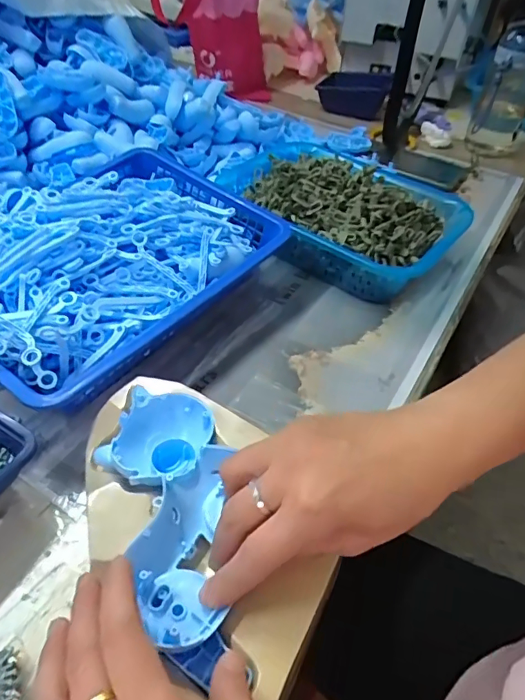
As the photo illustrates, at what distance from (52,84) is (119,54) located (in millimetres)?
101

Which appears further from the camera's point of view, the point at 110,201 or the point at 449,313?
the point at 449,313

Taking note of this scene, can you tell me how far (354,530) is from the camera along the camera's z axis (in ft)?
0.798

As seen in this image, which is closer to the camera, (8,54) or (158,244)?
(158,244)

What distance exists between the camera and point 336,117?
2.960ft

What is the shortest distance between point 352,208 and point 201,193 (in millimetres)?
161

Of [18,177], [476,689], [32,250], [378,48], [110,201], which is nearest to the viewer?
[476,689]

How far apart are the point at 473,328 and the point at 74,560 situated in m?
1.199

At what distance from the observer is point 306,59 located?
106.3 centimetres

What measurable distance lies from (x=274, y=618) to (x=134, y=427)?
15.0 centimetres

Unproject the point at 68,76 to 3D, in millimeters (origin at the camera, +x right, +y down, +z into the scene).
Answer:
(-232, -326, 571)

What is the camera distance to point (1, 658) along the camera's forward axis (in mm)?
260

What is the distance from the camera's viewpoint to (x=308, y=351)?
45.4 centimetres

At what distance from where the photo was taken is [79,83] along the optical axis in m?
0.564

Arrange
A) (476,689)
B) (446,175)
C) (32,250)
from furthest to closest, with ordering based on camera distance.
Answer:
(446,175), (32,250), (476,689)

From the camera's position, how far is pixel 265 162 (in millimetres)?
606

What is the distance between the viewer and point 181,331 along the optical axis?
1.527 ft

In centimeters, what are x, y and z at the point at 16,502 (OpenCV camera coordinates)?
(-17.3, 10.7, 33.4)

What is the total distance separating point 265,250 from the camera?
1.492ft

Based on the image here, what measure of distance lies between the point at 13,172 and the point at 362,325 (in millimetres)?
400

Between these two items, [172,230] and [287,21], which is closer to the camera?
[172,230]

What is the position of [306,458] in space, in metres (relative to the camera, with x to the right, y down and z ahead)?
(0.022, 0.055, 0.249)

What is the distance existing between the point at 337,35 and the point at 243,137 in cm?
58.6
